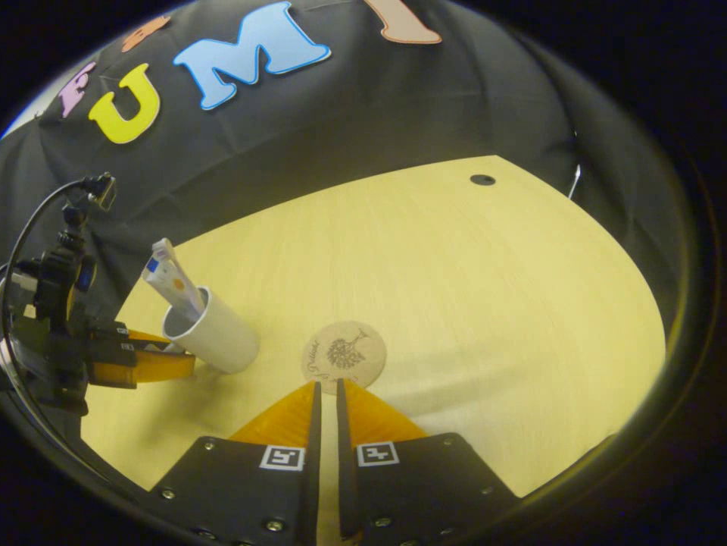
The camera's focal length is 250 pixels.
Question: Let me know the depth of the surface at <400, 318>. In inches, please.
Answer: about 11.0 in

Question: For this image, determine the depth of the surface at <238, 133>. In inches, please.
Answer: about 18.0 in

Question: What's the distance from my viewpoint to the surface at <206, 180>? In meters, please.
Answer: about 0.539 m

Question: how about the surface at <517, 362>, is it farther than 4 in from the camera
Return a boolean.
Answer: true

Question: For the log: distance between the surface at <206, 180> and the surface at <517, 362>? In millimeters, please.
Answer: about 802 mm

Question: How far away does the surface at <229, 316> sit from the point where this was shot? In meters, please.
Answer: about 0.244 m

